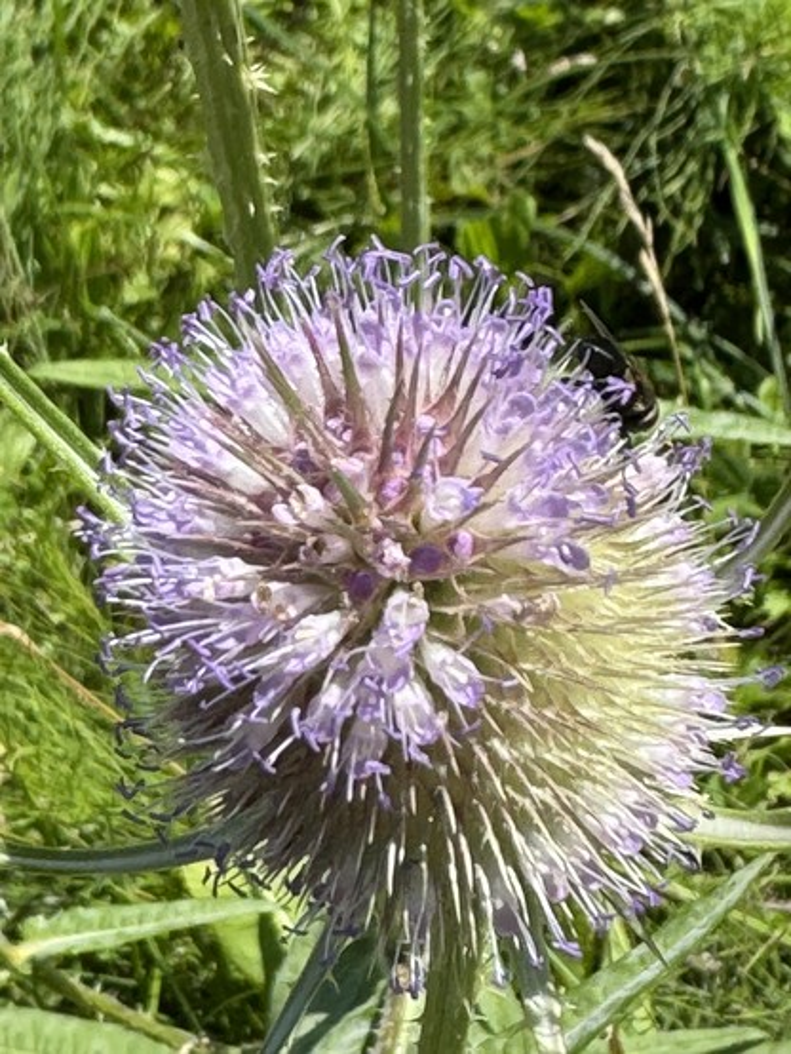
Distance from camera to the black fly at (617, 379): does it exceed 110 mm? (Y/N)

Y

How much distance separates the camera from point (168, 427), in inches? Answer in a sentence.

From the viewpoint of this photo, point (168, 427) is 6.3 in away.

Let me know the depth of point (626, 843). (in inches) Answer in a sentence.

From the lens, point (626, 843) is about 6.3 in away.

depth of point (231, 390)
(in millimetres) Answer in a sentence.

The estimated depth of point (231, 390) from the camera is 160 mm.

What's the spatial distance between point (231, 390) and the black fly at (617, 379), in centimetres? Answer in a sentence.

Point (231, 390) and the black fly at (617, 379) sit about 2.8 cm from each other.

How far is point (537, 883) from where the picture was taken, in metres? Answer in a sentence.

Point (537, 883) appears at a camera distance of 0.156 m.

